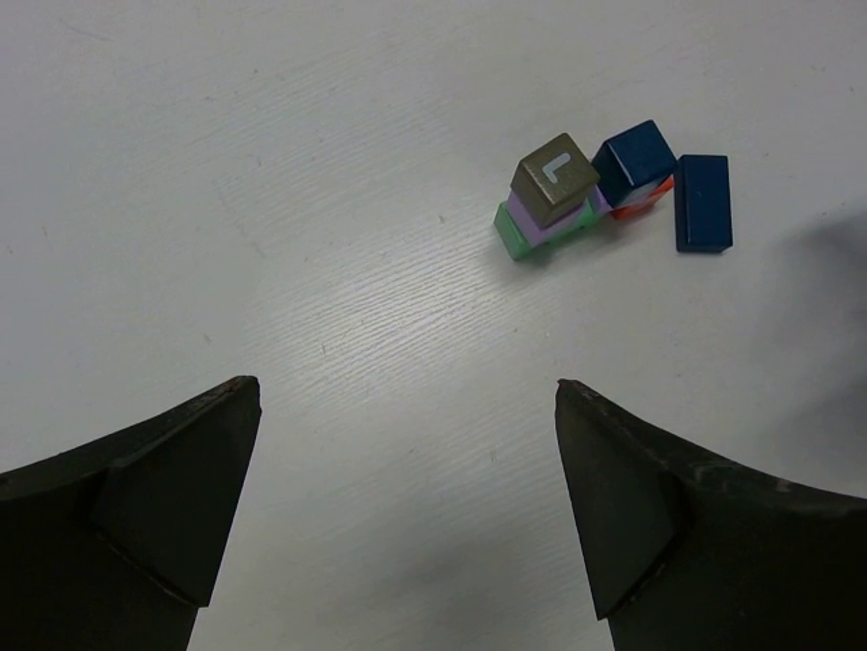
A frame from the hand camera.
**Jaw opening for the blue cube @ [702, 197] (cm)? Just the number.**
3.2

**What is the Euclidean distance between the blue cube @ [702, 197] and the green block @ [519, 250] (cm)? Just the number.**
12.2

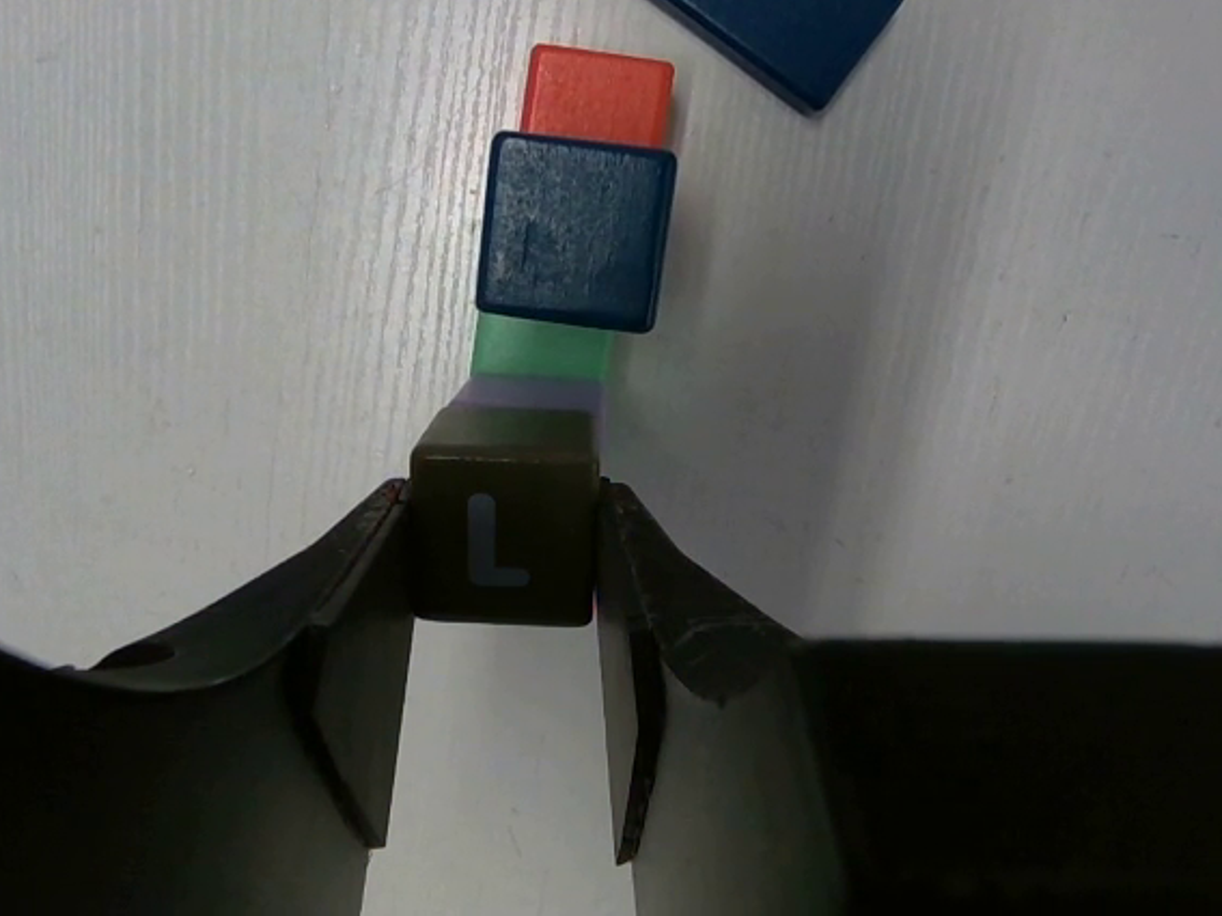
**What is the Euclidean distance between the blue cube @ [576, 220] and the red-orange block @ [585, 95] (cm)? Just the number.**
5.1

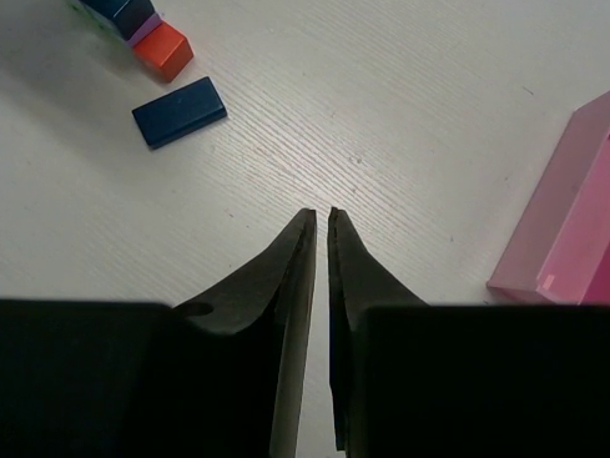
**What is the Euclidean distance between the dark blue brick @ [188, 109] and the red-orange block @ [164, 50] (cm)? Just the number.**
4.4

